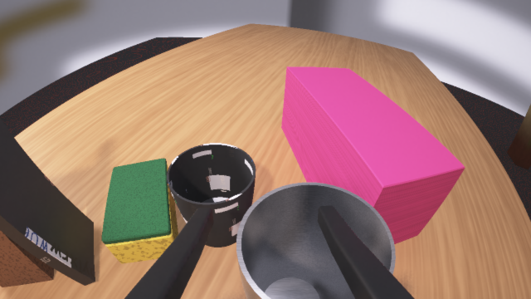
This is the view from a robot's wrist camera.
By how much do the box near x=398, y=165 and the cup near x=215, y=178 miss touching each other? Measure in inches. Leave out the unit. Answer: 2.6
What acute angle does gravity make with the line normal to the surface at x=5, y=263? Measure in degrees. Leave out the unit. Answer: 90
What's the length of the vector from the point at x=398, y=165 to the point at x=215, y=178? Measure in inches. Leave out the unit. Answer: 6.3
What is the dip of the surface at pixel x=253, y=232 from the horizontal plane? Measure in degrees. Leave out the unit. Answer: 88
